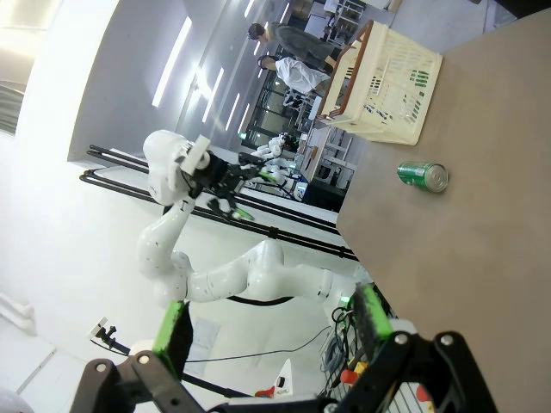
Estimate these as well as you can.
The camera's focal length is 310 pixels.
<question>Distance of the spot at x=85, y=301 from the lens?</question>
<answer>Close to 78.0 in.</answer>
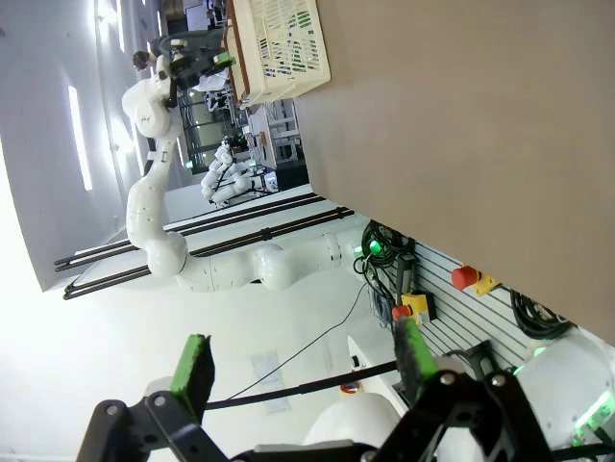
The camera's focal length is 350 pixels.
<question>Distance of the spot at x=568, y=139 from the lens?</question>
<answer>Close to 9.5 in.</answer>
